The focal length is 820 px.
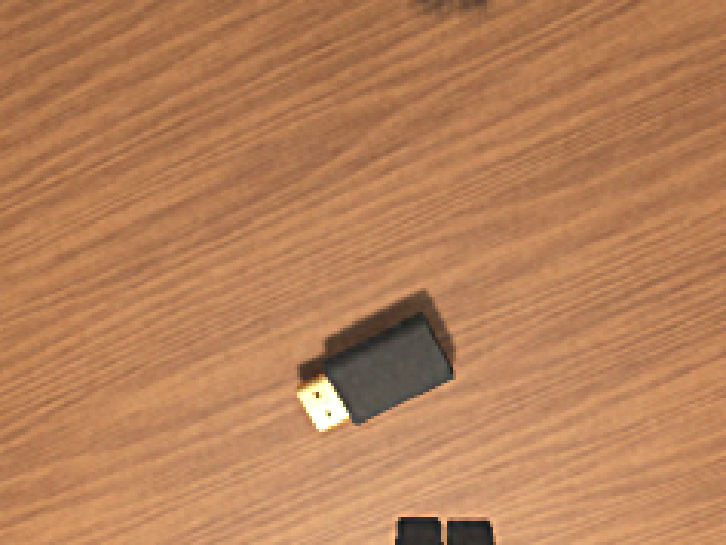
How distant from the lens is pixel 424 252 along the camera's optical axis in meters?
0.242

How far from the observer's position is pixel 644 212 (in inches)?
9.28

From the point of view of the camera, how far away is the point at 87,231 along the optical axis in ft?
0.804

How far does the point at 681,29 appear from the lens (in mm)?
222

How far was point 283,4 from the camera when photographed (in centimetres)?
22.6

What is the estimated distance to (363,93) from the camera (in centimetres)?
23.1

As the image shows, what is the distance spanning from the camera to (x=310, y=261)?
0.802 ft

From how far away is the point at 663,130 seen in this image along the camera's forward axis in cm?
22.9

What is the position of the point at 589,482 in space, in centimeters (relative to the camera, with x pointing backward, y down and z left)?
(-25.9, 6.7, -7.3)
